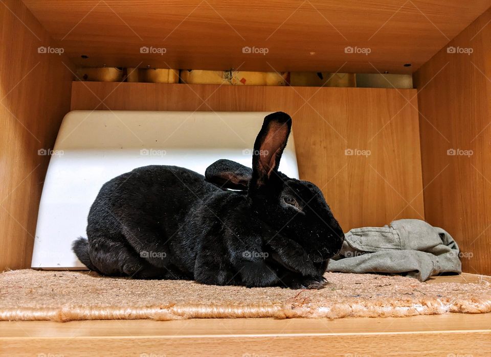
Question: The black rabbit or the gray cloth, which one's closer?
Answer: The black rabbit.

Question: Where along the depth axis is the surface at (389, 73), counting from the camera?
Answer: 51.1 inches.

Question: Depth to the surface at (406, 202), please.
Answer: 48.9 inches.

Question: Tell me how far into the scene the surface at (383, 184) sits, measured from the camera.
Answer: 48.8 inches.

